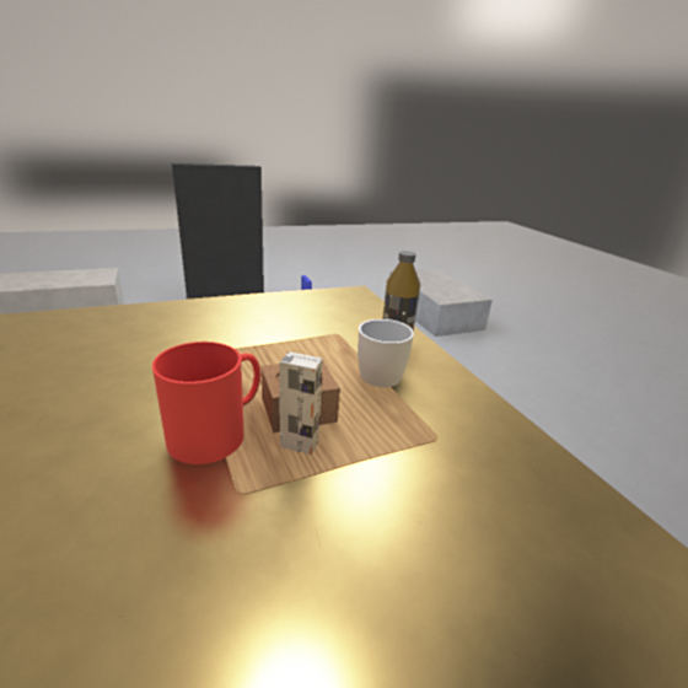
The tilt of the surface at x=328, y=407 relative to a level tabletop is 90°.
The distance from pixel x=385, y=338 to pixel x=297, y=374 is 27.6 cm.
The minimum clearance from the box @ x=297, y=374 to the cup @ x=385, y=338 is 15.6 cm.
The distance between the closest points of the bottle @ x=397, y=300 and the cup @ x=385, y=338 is 6.2 cm.
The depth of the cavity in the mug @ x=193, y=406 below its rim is 10.8 cm.
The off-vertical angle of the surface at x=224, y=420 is 1°.
